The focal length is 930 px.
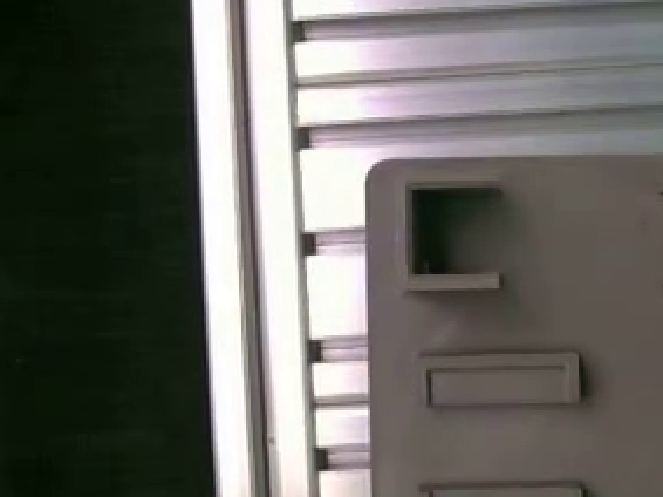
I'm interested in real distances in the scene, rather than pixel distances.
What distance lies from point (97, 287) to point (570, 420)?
1.004 metres

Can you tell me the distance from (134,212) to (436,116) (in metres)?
0.951

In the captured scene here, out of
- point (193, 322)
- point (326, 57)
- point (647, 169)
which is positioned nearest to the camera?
point (647, 169)

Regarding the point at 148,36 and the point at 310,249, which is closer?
the point at 310,249

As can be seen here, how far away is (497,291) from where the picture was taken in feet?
1.098

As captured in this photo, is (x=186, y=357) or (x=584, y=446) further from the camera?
(x=186, y=357)

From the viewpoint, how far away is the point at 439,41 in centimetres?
34.7

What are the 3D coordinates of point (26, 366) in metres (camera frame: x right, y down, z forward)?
(-0.385, 0.152, 1.269)

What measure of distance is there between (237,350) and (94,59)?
99.1 centimetres

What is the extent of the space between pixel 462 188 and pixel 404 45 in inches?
2.48

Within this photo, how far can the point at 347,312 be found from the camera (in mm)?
349

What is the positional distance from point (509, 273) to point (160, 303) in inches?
37.49

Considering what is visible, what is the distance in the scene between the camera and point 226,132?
35.7cm

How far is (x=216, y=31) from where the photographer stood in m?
0.359

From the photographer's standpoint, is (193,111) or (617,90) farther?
(193,111)

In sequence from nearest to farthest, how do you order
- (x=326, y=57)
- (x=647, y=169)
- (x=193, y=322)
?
(x=647, y=169) → (x=326, y=57) → (x=193, y=322)

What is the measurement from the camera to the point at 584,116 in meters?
0.338

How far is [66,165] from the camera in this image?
4.163 feet

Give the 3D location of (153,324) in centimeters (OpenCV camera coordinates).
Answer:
(-22.3, 9.7, 124.3)

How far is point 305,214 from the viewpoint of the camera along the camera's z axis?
0.354m

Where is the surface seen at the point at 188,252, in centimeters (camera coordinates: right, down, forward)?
(-17.9, 0.4, 123.8)

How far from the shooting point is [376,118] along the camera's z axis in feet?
1.147

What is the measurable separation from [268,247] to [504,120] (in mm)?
100
